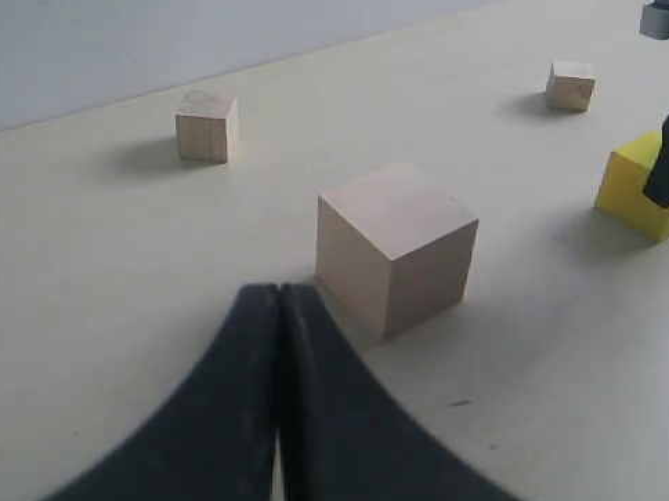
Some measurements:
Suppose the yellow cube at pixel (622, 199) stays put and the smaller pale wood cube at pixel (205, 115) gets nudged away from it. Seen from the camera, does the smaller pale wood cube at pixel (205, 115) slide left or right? left
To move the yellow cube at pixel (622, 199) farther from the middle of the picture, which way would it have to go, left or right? right
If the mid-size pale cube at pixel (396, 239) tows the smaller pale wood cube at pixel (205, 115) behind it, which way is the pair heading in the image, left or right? right
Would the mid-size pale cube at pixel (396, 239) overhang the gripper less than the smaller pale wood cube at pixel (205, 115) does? no
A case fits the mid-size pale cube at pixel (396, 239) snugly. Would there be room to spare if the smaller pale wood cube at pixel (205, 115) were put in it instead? yes
